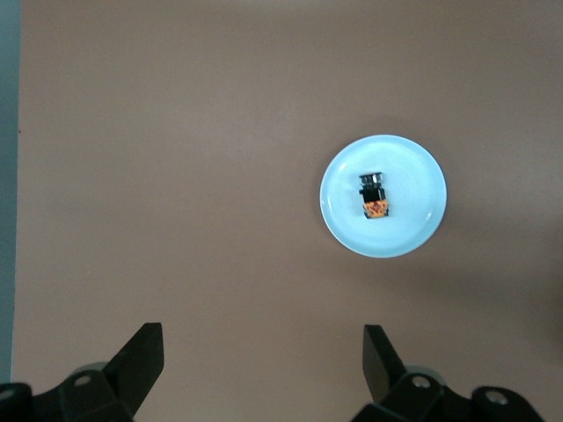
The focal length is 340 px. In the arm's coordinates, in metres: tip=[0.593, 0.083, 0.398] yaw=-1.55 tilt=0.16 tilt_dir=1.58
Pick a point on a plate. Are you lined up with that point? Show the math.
Plate: pixel (414, 176)
Spot straight below the gripper: (317, 231)
Error right in the image ≈ 0.149 m
Error up in the image ≈ 0.085 m
Image right, in the arm's axes = (cos(yaw), sin(yaw)) = (cos(-1.55), sin(-1.55)) = (0.021, -1.000)
Image up, in the arm's axes = (-sin(yaw), cos(yaw)) = (1.000, 0.021)
Move = error right × image right + error up × image up = 0.149 × (0.021, -1.000) + 0.085 × (1.000, 0.021) = (0.088, -0.147) m
Goal = tip + move = (0.593, 0.083) + (0.088, -0.147) = (0.681, -0.064) m
Length of the move = √(0.088² + (-0.147)²) = 0.171 m
Lined up (within 0.02 m)? 0.171 ≥ 0.02, so no
